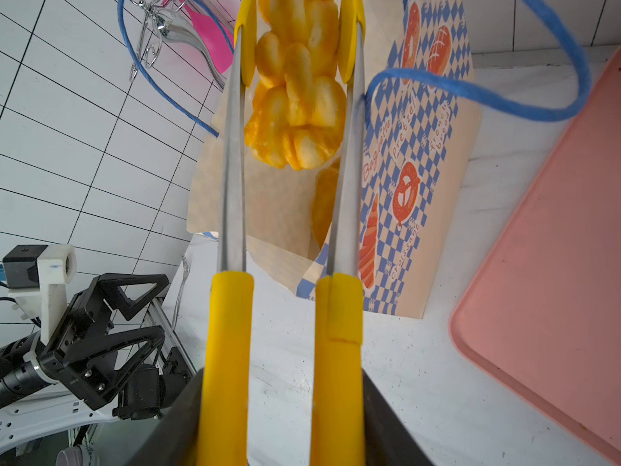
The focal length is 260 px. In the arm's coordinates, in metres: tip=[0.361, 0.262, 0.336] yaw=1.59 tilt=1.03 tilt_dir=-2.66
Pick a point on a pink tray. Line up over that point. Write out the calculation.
Pink tray: pixel (557, 322)
Where the gripper would land: (434, 364)
Error right in the image: about 0.121 m
Error up in the image: about 0.040 m
Image right, in the arm's axes = (cos(yaw), sin(yaw)) = (cos(1.59), sin(1.59)) = (-0.019, 1.000)
Image up, in the arm's axes = (-sin(yaw), cos(yaw)) = (-1.000, -0.019)
Move = error right * image right + error up * image up = 0.121 * (-0.019, 1.000) + 0.040 * (-1.000, -0.019) = (-0.042, 0.120) m
New position = tip + move = (0.361, 0.262) + (-0.042, 0.120) = (0.319, 0.382) m
Length of the move = sqrt((-0.042)^2 + 0.120^2) = 0.127 m
Lined up to begin with (within 0.02 m)? 0.127 >= 0.02, so no
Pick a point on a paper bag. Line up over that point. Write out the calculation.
Paper bag: pixel (419, 137)
Where the gripper would land: (434, 364)
Error right in the image: about 0.051 m (measured in the arm's xy plane; from this camera angle, the point appears left of the landing spot)
Error up in the image: about 0.181 m
Image right, in the arm's axes = (cos(yaw), sin(yaw)) = (cos(1.59), sin(1.59)) = (-0.019, 1.000)
Image up, in the arm's axes = (-sin(yaw), cos(yaw)) = (-1.000, -0.019)
Move = error right * image right + error up * image up = 0.051 * (-0.019, 1.000) + 0.181 * (-1.000, -0.019) = (-0.182, 0.048) m
New position = tip + move = (0.361, 0.262) + (-0.182, 0.048) = (0.179, 0.310) m
Length of the move = sqrt((-0.182)^2 + 0.048^2) = 0.188 m
Lined up to begin with (within 0.02 m)? 0.188 >= 0.02, so no
